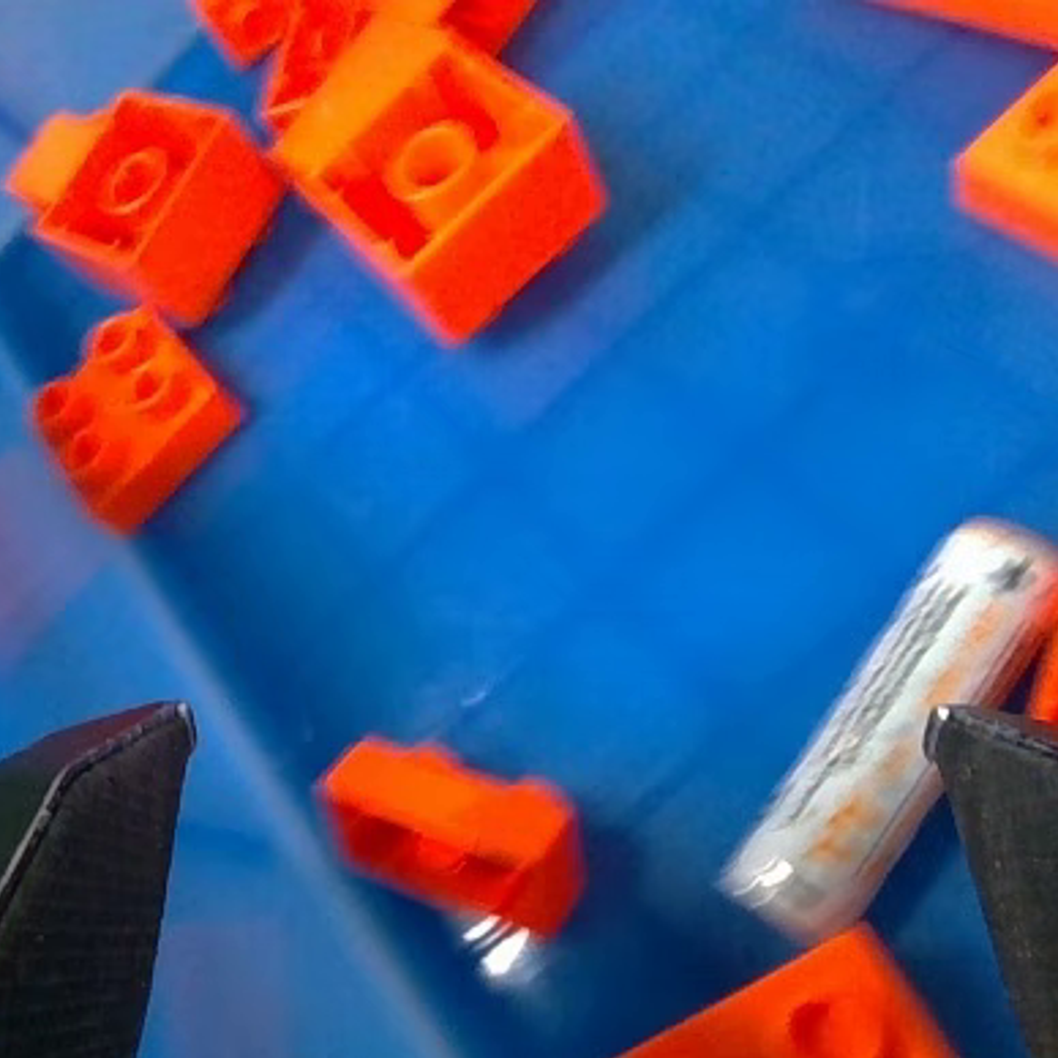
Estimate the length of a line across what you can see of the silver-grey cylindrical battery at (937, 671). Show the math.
Physical size ≈ 5.1 cm
Edges: (772, 921), (1029, 532)
Apparent size = √((1029 − 772)² + (921 − 532)²) = 466 px
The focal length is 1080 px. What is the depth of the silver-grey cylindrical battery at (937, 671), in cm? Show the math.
Distance from the camera = focal length × physical size ÷ apparent size = 1080 × 5.1 ÷ 466 = 11.8 cm
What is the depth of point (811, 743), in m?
0.130
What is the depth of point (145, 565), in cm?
18.3
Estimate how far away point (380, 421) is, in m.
0.175
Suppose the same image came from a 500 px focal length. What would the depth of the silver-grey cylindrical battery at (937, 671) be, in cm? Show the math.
Distance from the camera = focal length × physical size ÷ apparent size = 500 × 5.1 ÷ 466 = 5.5 cm
